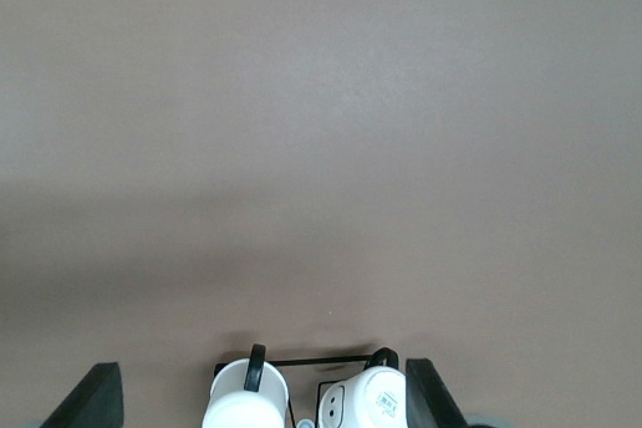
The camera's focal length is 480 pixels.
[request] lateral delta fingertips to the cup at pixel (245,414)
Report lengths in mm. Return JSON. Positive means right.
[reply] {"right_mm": -39}
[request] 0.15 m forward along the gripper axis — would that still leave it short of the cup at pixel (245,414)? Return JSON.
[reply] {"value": true}
